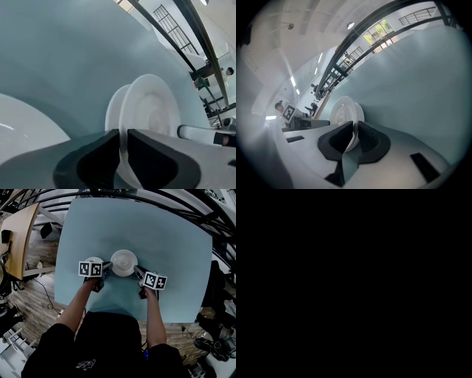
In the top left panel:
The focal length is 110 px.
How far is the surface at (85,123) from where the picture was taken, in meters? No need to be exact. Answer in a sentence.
The range from the camera to the surface at (85,123) is 0.12 m.
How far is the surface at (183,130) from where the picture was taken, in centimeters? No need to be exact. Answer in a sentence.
Looking through the camera, the surface at (183,130) is about 17 cm away.
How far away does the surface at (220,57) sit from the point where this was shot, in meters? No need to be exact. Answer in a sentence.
The surface at (220,57) sits 3.96 m from the camera.
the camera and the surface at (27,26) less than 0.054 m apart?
nope
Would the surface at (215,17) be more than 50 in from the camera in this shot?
yep
